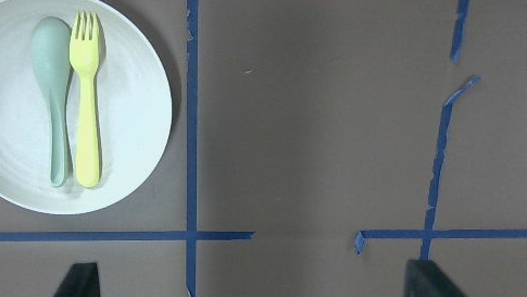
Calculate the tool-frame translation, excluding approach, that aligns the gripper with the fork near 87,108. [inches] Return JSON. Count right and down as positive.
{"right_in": -5.2, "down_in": -0.5}

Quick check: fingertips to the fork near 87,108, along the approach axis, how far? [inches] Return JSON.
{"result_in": 11.9}

